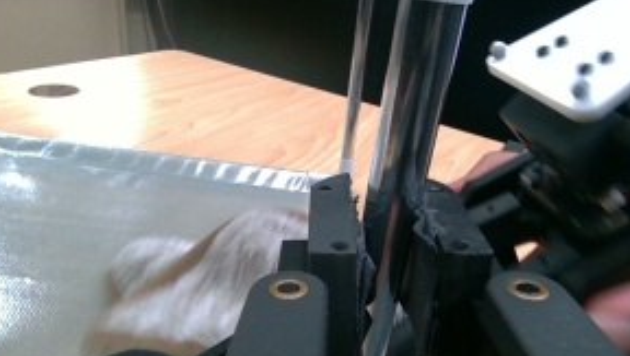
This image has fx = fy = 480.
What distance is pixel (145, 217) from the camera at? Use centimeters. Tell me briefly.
Seen from the camera, pixel (145, 217) lies at a depth of 31.3 cm.
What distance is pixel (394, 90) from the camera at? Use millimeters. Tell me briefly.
Pixel (394, 90) is at a depth of 89 mm.
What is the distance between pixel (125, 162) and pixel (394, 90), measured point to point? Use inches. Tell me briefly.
The 3D distance between pixel (125, 162) and pixel (394, 90) comes to 13.2 in.
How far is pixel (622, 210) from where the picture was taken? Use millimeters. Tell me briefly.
From where the picture was taken, pixel (622, 210) is about 161 mm away.
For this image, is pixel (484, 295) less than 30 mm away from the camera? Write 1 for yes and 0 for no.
0
